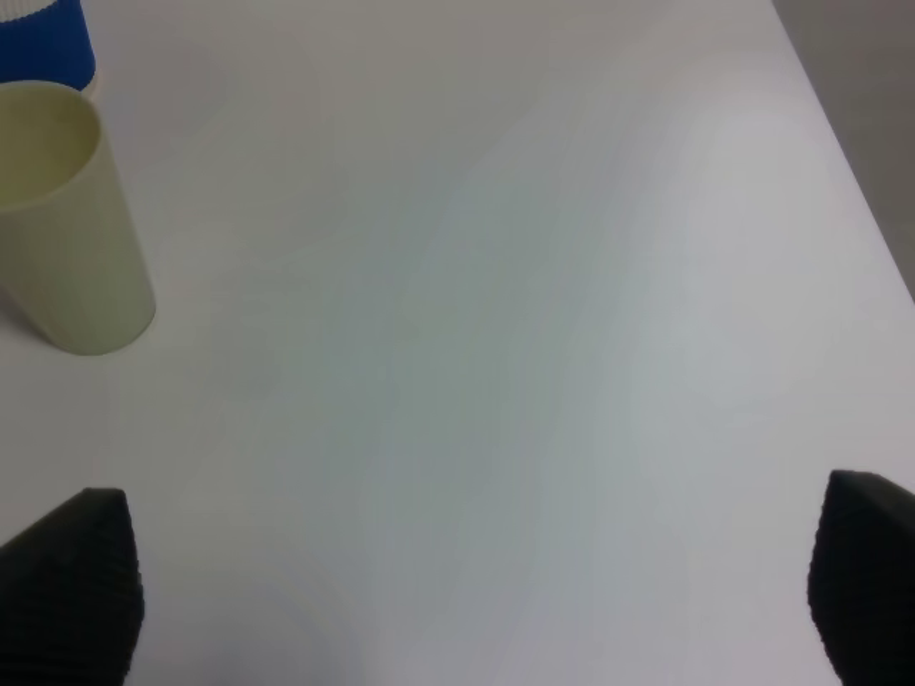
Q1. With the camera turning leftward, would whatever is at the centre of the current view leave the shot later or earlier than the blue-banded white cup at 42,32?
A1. Earlier

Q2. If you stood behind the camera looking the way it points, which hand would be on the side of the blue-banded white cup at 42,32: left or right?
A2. Left

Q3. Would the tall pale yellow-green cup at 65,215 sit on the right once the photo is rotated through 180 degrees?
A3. Yes

